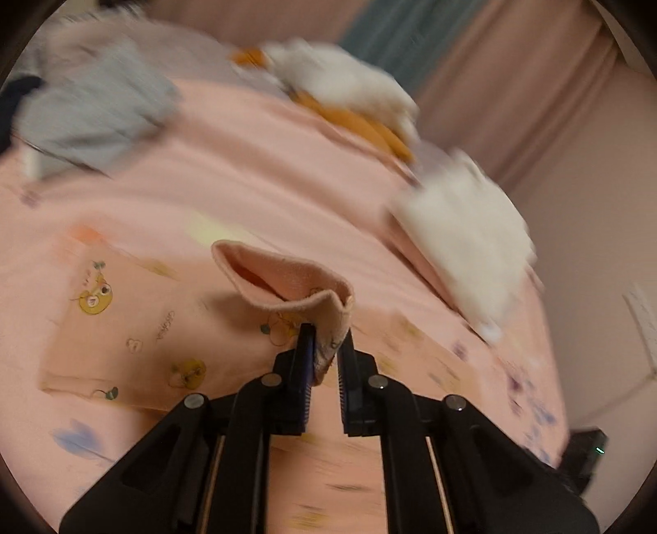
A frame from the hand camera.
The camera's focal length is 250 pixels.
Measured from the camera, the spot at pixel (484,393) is 29.5 cm away.
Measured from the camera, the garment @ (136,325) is 14.5 cm away.
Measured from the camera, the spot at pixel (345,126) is 36.4 cm away.
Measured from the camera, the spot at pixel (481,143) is 91.9 cm away.
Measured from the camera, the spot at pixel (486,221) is 33.6 cm away.
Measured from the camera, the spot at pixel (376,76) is 43.1 cm away.
